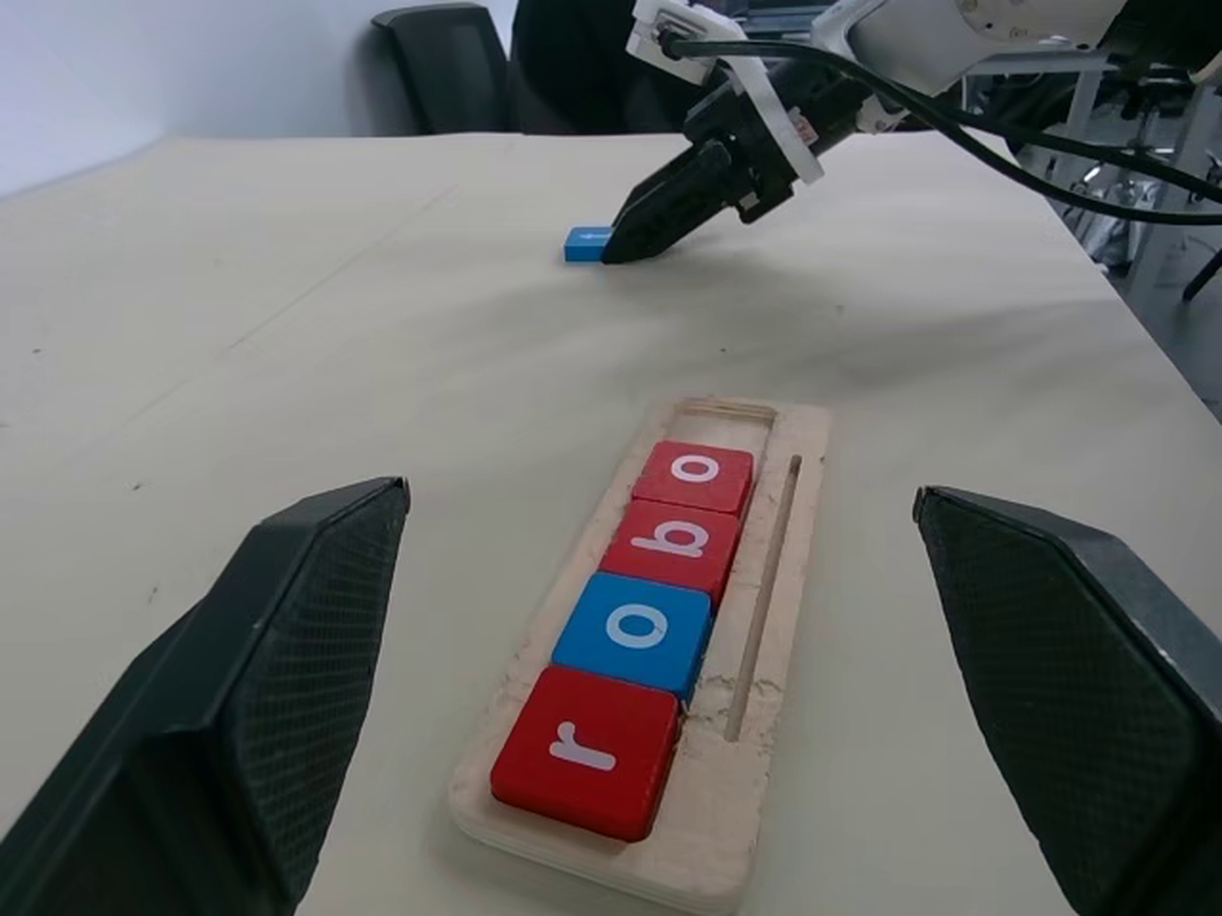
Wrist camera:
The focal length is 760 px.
<question>How wide should I open the fingers to get around the red tile near [583, 762]? No need to be exact.</question>
<answer>3cm</answer>
<question>distance from the wooden tray near [694, 863] to the red tile near [583, 762]? No need to be exact.</question>
<answer>3cm</answer>
